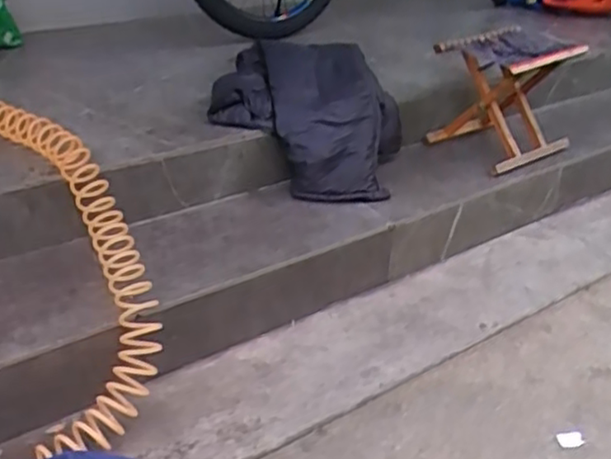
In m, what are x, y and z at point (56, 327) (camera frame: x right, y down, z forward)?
(-0.427, 0.168, 1.135)

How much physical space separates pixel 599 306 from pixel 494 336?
273 mm

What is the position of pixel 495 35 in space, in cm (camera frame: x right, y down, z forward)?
(48.4, -49.3, 167.6)

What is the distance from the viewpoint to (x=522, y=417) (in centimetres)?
117.8

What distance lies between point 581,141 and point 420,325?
2.607ft

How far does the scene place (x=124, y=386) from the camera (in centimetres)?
113.9

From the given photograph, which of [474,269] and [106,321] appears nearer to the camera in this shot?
[106,321]

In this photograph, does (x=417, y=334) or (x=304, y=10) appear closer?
(x=417, y=334)

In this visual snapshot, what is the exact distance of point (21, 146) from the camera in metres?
1.57

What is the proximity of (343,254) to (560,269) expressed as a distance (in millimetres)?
552

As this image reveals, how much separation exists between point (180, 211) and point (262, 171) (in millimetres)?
219

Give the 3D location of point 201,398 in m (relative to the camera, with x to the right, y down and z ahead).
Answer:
(-0.190, 0.308, 1.212)

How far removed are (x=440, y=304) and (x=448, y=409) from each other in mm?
290

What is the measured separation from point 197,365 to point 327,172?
516mm

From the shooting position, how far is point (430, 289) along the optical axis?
1.48m

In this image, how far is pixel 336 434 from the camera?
3.716 feet

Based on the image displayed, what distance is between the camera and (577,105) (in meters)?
1.94

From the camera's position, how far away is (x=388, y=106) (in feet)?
5.23

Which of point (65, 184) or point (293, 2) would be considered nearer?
point (65, 184)

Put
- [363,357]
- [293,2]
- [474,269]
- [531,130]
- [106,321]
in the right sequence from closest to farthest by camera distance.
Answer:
[106,321], [363,357], [474,269], [531,130], [293,2]

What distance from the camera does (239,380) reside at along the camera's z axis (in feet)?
4.12

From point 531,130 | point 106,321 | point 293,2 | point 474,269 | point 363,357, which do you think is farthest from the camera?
point 293,2

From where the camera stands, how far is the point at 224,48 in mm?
1987
